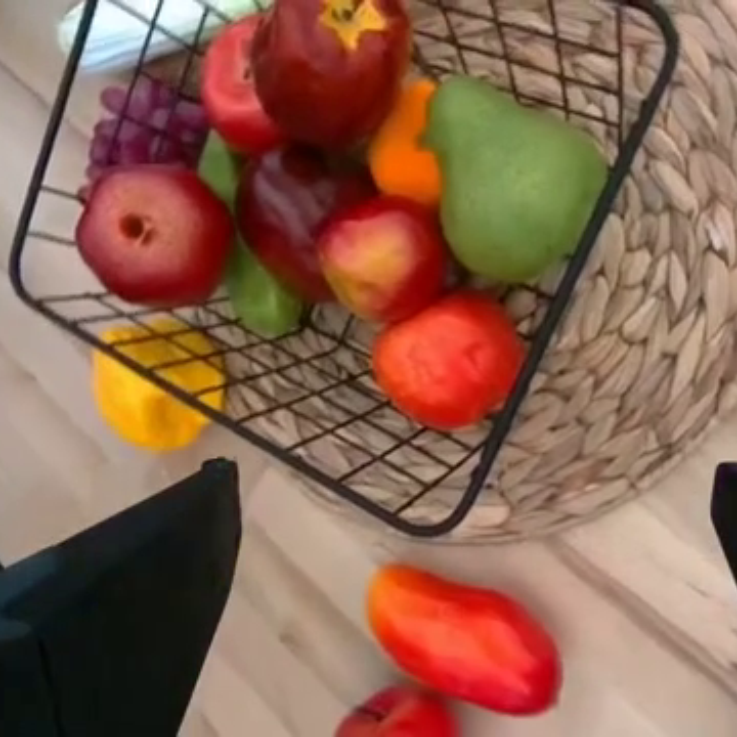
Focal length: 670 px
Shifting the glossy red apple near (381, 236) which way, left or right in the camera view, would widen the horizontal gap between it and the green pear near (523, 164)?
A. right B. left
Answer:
B
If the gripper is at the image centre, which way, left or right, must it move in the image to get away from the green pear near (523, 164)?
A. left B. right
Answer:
A
